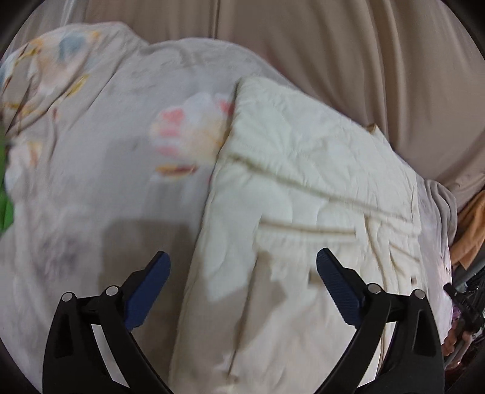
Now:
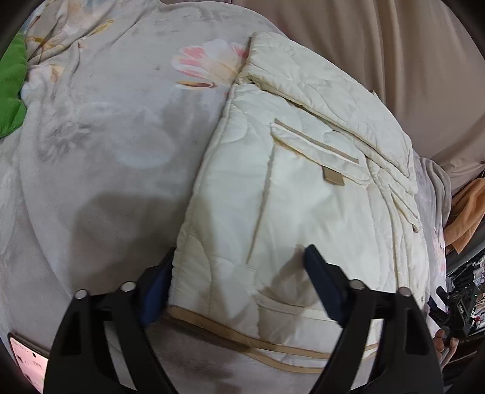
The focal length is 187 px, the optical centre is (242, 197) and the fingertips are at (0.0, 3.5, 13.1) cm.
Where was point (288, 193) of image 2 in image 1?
[266, 316]
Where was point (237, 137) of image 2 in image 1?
[216, 265]
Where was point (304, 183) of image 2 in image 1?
[286, 296]
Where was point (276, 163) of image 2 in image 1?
[256, 291]
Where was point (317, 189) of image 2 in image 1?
[300, 297]
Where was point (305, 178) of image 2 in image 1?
[288, 289]
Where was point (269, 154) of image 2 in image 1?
[249, 279]
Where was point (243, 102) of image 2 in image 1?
[224, 203]
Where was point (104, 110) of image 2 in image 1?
[84, 221]
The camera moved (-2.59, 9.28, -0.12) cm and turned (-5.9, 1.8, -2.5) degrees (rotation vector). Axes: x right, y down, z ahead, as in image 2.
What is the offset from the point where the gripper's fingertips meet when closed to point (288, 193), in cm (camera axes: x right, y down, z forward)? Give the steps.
Same point in image 1: (266, 316)
Lens distortion: too large to triangulate
Depth ≈ 15.2 cm
Right of the camera = (x − centre x) × depth ÷ focal length = (288 − 242) × 15.2 ÷ 187 = 3.7 cm
Down from the camera = (y − centre y) × depth ÷ focal length = (193 − 197) × 15.2 ÷ 187 = -0.3 cm
From the fingertips = (right, down, depth) − fingertips = (3.7, -0.3, 15.2) − (0.0, 3.5, 13.1) = (3.7, -3.8, 2.1) cm
If I closed now, would that point be between the fingertips? no
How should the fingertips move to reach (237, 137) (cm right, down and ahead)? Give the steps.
Same point in image 1: (216, 265)
Lens distortion: small
Without the rotation = (216, 265) rotated by (5.9, -1.8, 2.5) degrees = (208, 243)
Disparity in y = 243 − 137 = 106 px
Pixels from centre = 243 − 197 = 46 px
Depth = (focal length × move down − pixels from centre × move ahead) ÷ disparity = (187 × 9.28 − 46 × (-0.12)) ÷ 106 = (1735.36 − (-5.52)) ÷ 106 = 1740.88 ÷ 106 = 16.4 cm
Right of the camera ≈ -0.4 cm
Down from the camera ≈ -5.5 cm
From the fingertips = (right, down, depth) − fingertips = (-0.4, -5.5, 16.4) − (0.0, 3.5, 13.1) = (-0.4, -9.0, 3.3) cm
If I closed now, would that point be between the fingertips? no
